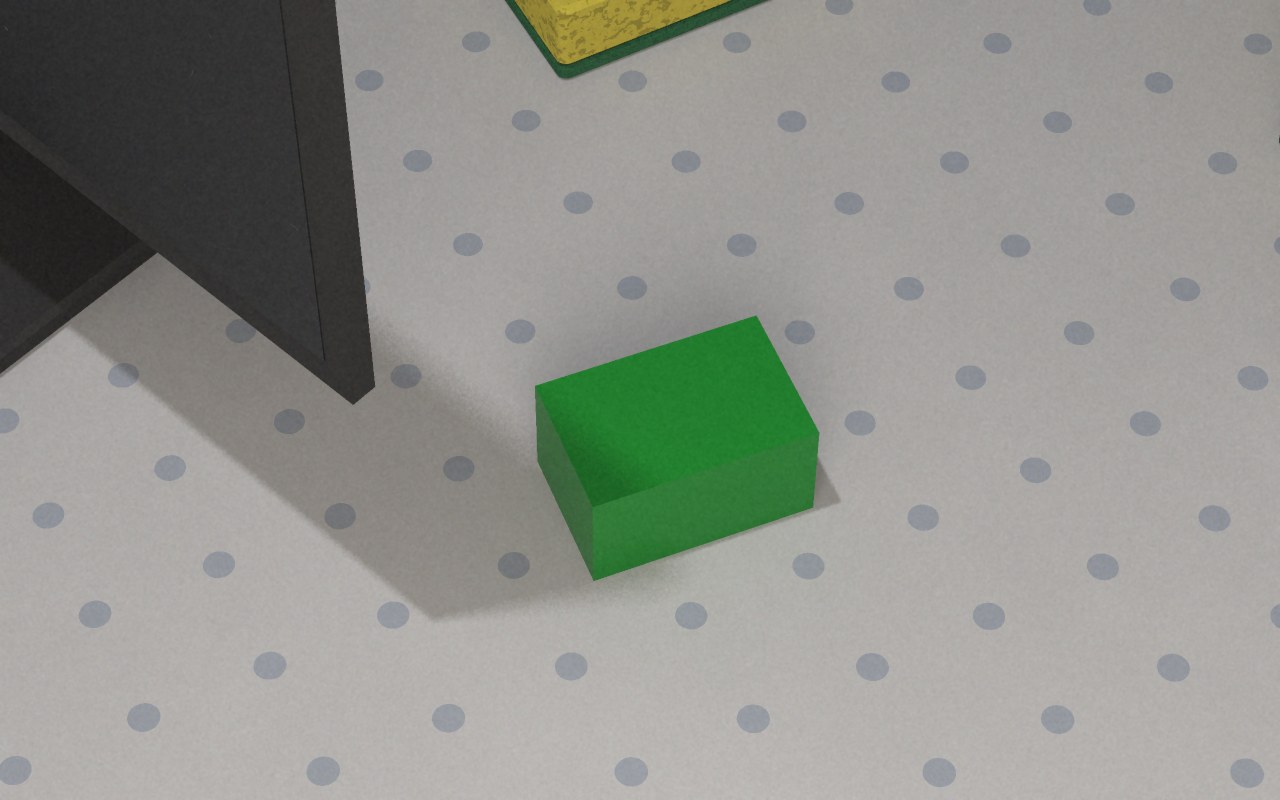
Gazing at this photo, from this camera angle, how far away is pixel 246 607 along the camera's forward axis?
917 mm

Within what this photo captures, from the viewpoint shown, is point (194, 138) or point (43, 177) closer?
point (194, 138)

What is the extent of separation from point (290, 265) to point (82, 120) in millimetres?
79

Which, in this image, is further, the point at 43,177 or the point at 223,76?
the point at 43,177

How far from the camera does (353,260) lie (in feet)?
2.57

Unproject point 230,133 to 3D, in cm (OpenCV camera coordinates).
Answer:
(-9.9, -6.4, 77.5)

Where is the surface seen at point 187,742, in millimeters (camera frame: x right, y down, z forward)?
(-125, 95, 890)

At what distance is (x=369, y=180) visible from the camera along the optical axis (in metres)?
1.01

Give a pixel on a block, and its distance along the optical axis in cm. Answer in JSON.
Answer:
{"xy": [676, 447], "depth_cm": 90.4}

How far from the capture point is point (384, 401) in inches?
37.79

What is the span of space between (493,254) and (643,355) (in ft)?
0.29

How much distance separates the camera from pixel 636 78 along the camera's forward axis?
3.402ft

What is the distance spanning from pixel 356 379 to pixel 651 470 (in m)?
0.11

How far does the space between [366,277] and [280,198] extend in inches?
8.30

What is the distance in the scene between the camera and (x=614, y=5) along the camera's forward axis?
101.9cm

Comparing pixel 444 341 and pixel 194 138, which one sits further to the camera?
pixel 444 341

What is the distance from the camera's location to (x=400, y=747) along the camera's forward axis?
890 millimetres

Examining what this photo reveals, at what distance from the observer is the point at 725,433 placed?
907 millimetres
